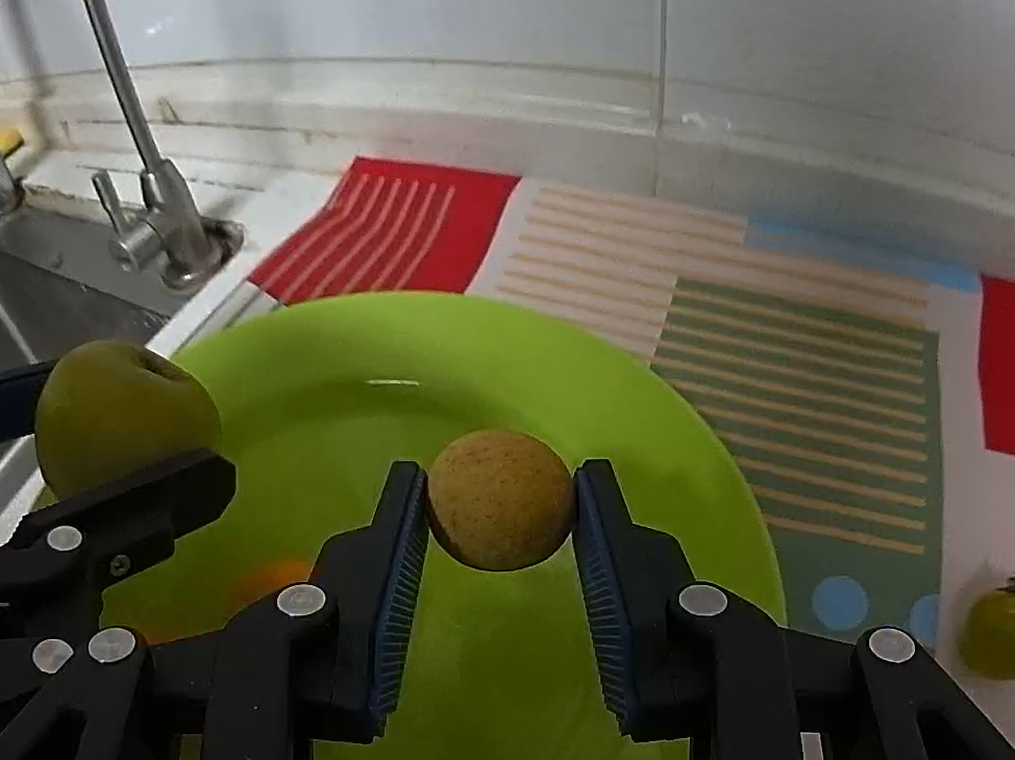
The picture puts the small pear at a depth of 10 centimeters.
